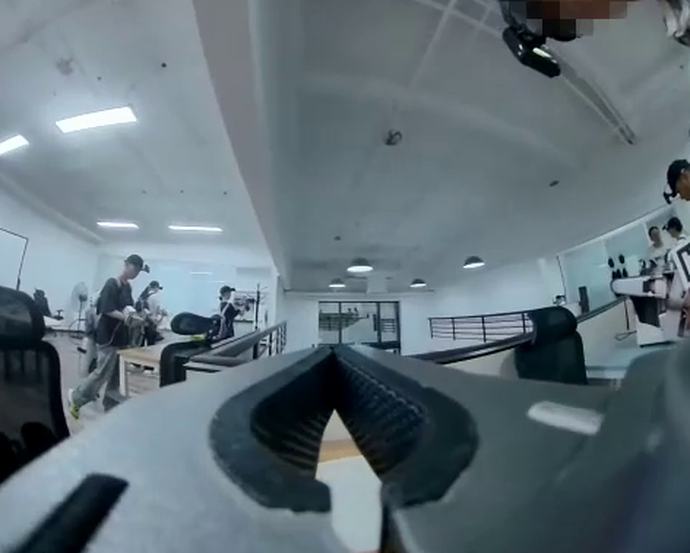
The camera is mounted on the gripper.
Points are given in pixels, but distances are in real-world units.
Quick check: how far is pixel (x=430, y=161) from pixel (x=478, y=125)? Round it. Tell me briefly.
Answer: 1.0 m
Is pixel (x=483, y=174) or is pixel (x=165, y=76) the farther one from the camera? Tell me briefly.
Answer: The farther one is pixel (x=483, y=174).
Farther one, pixel (x=402, y=212) or pixel (x=374, y=176)? Tell me briefly.
Answer: Pixel (x=402, y=212), it's more distant.
Checking: how far is pixel (x=483, y=174) from pixel (x=165, y=76)? Round it. Tell me briefly.
Answer: Roughly 5.3 m in a straight line.
How far away does pixel (x=478, y=125) sit from the point where this was shot? Round it. Tell me briefly.
Answer: It's roughly 2.5 m from the lens.
